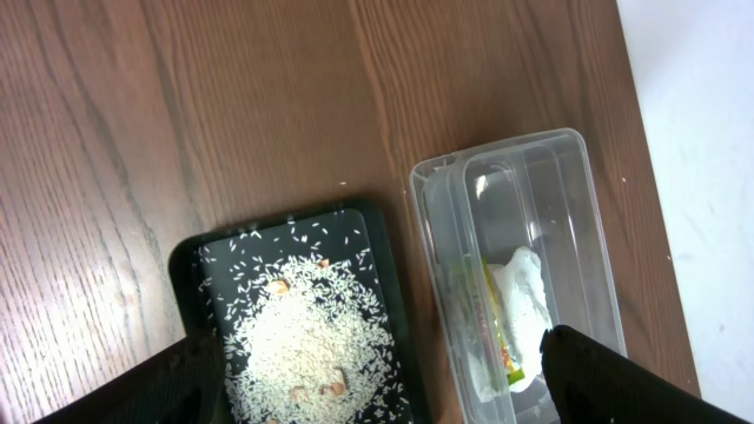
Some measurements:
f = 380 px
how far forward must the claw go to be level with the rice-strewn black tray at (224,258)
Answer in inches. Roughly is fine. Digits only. 9
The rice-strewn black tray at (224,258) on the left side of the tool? Yes.
